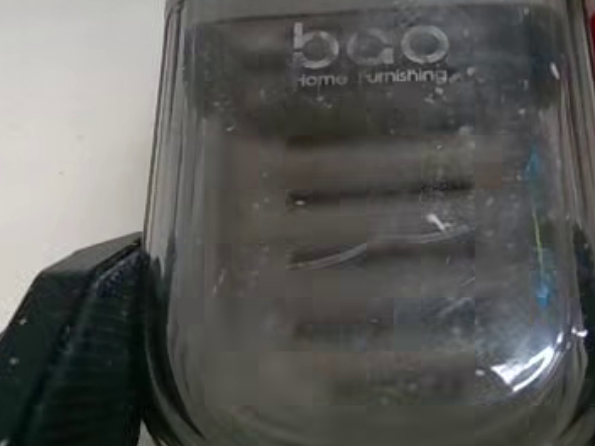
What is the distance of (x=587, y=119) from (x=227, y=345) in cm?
5.6

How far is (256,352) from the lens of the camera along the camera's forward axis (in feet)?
0.259

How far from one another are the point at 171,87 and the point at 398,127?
0.033 m

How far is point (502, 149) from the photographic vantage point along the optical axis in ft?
0.272

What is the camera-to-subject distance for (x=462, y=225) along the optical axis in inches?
3.17

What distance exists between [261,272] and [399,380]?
0.021 meters

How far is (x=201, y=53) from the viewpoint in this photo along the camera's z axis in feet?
0.302

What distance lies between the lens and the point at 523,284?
7.8cm

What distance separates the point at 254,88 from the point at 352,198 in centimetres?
2.0

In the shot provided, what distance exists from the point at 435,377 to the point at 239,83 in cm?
4.5

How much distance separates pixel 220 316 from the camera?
0.265ft

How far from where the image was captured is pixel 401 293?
0.079 metres

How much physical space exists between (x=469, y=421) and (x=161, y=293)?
1.57 inches

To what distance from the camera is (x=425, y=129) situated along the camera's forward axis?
0.084 metres

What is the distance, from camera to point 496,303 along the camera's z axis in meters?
0.077

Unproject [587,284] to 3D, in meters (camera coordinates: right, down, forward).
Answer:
(0.035, 0.007, 0.079)

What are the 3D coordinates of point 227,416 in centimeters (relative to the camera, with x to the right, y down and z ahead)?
(-0.8, 2.3, 7.8)

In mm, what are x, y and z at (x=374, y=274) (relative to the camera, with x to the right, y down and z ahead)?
(9, 6, 80)
